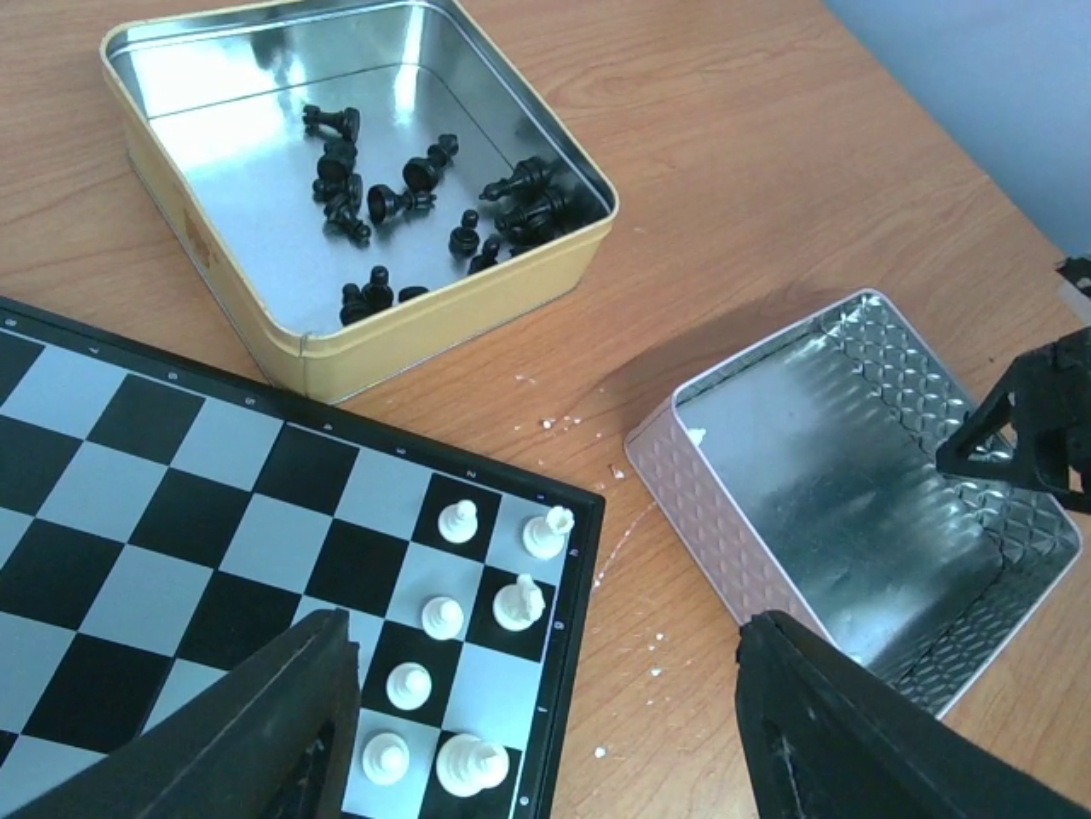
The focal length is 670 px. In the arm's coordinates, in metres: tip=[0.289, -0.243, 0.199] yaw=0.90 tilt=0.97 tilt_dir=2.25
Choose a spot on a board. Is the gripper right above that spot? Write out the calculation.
Board: pixel (191, 504)
Where the gripper would land: (405, 728)
Error right in the picture ≈ -0.087 m
Error up in the picture ≈ 0.075 m
Picture right, in the arm's axes = (cos(yaw), sin(yaw)) = (cos(0.90), sin(0.90)) = (0.622, 0.783)
Picture up, in the arm's axes = (-sin(yaw), cos(yaw)) = (-0.783, 0.622)
Move = error right × picture right + error up × picture up = -0.087 × (0.622, 0.783) + 0.075 × (-0.783, 0.622) = (-0.113, -0.021) m
Goal = tip + move = (0.289, -0.243) + (-0.113, -0.021) = (0.176, -0.264) m
Length of the move = √((-0.113)² + (-0.021)²) = 0.115 m
Lined up (within 0.02 m)? 0.115 ≥ 0.02, so no
